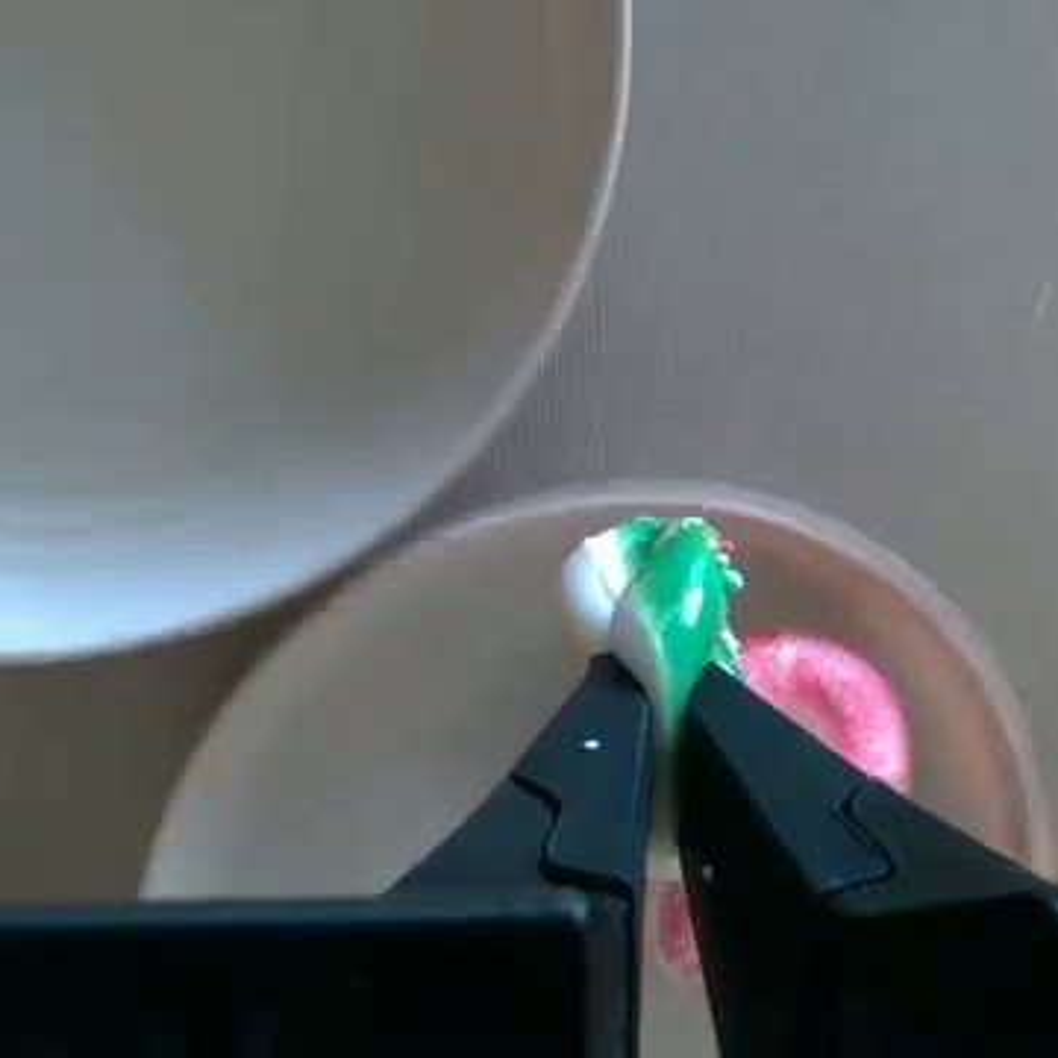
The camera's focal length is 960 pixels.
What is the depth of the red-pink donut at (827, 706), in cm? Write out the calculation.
True span ≈ 4.0 cm
Edges: (755, 634), (909, 748)
Apparent span = sqrt((909 - 755)^2 + (748 - 634)^2) = 192 px
Distance from the camera = focal length * true span / apparent span = 960 * 4.0 / 192 = 20.0 cm
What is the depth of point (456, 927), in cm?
3.4
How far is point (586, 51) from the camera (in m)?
0.173
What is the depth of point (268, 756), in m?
0.168
